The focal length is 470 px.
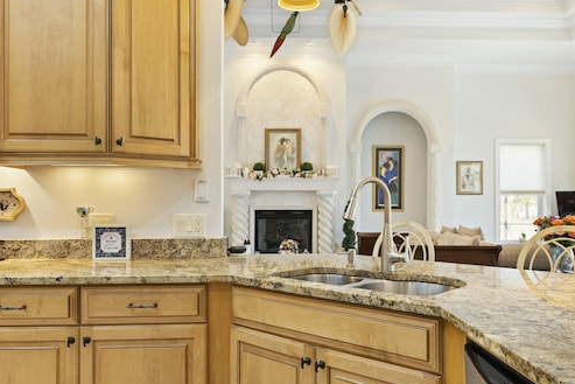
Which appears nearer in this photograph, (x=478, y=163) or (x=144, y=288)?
(x=144, y=288)

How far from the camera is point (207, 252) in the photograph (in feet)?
8.20

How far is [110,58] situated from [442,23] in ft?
17.6

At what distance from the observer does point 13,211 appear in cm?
247

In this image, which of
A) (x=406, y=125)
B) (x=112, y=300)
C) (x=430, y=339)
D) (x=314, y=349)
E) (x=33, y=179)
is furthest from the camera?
(x=406, y=125)

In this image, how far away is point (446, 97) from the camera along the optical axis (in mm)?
7302

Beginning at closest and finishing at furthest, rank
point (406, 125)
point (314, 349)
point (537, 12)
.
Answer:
1. point (314, 349)
2. point (537, 12)
3. point (406, 125)

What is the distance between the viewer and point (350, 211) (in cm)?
189

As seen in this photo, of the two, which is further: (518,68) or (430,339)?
(518,68)

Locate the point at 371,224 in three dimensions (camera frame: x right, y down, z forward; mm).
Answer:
(1321, 515, 7364)

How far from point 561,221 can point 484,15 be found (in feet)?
12.1

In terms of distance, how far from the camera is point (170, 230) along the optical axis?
253cm

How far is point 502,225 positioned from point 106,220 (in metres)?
6.80

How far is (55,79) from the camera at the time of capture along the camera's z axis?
7.20 ft

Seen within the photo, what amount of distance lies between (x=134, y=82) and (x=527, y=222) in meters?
7.18

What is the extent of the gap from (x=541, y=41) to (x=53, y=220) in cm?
656

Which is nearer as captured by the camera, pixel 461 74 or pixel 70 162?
pixel 70 162

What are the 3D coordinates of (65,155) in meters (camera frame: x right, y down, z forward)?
(-1.02, -0.17, 2.19)

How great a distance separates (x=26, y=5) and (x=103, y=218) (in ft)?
3.50

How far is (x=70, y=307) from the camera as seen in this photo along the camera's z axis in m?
1.89

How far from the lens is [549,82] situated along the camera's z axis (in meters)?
7.67

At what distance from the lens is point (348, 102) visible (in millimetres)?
7247

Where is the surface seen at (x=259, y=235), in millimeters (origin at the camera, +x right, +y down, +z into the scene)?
(-402, 624, 6780)
